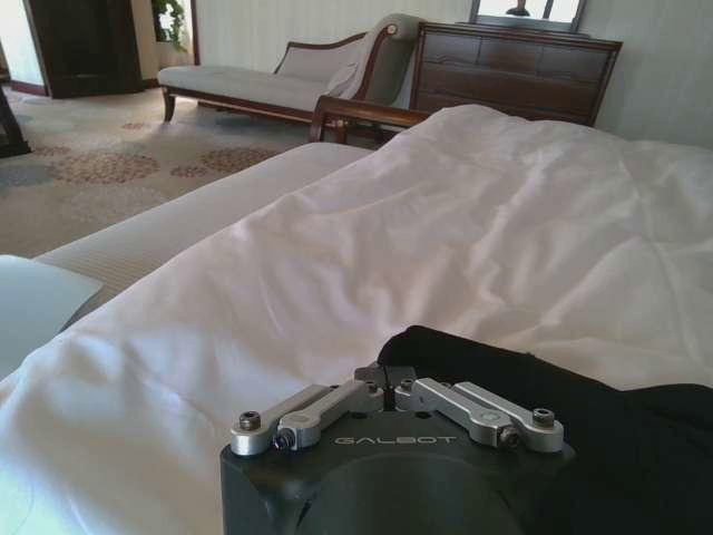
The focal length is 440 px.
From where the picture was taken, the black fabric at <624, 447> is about 25 cm away.
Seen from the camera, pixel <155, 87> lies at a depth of 442 cm.
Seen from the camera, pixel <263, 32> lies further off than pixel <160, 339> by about 321 cm.
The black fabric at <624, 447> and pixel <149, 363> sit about 29 cm from each other.
